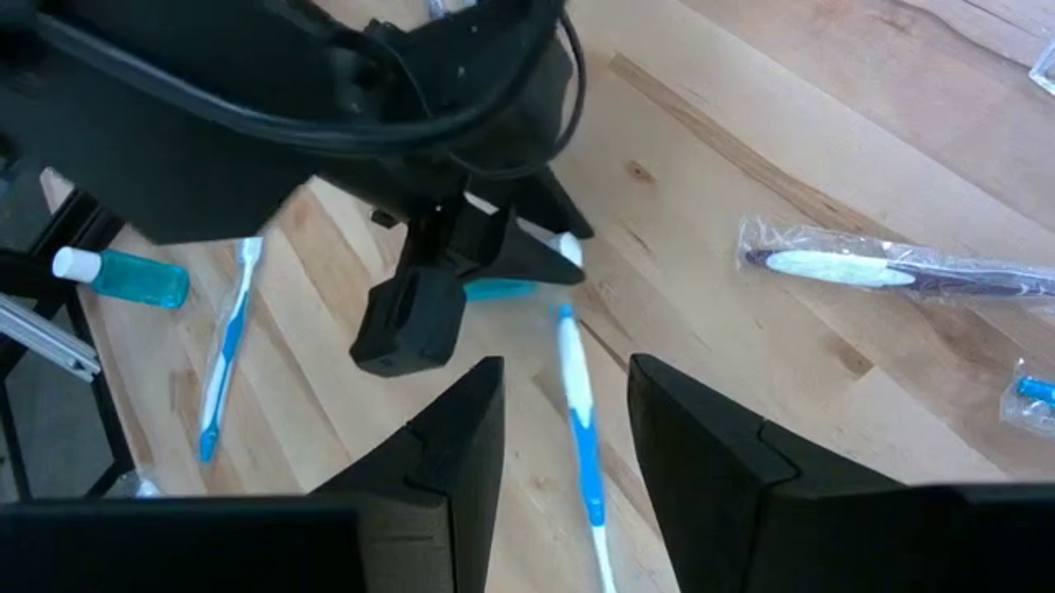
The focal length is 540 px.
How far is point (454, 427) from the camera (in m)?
0.07
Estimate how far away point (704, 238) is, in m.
0.29
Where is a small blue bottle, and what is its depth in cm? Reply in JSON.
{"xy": [126, 277], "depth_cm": 42.2}
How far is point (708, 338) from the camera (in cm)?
27.6
